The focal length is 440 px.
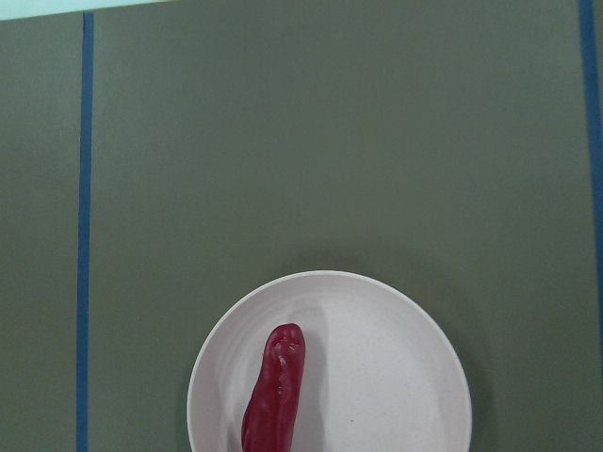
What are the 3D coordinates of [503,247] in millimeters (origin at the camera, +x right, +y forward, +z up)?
(140, 302, -13)

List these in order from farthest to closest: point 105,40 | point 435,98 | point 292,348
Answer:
point 105,40, point 435,98, point 292,348

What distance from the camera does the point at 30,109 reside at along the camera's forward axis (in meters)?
0.35

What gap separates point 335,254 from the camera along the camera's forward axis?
0.32 meters

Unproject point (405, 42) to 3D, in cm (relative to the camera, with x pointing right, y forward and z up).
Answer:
(7.6, 32.0, 13.6)

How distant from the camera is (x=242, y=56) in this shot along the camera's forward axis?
0.34 metres

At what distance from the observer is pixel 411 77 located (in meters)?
0.32

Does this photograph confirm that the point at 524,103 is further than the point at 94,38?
No

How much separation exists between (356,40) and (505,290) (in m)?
0.21

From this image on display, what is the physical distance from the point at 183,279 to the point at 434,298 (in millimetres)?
184

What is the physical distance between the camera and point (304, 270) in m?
0.32

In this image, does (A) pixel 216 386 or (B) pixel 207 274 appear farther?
(B) pixel 207 274

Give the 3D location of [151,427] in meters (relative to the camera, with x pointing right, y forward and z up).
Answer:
(-0.112, 0.326, -0.149)

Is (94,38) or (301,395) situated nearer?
(301,395)

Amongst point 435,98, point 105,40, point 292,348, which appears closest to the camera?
point 292,348

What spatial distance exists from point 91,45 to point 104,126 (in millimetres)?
69

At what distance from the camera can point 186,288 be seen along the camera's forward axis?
0.33 m

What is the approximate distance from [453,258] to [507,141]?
3.56 inches

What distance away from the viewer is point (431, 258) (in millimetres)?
308

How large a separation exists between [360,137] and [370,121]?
1.4 cm

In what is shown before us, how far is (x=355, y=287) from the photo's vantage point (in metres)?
0.30

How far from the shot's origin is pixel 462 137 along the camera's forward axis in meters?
0.31

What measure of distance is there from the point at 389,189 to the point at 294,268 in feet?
0.29
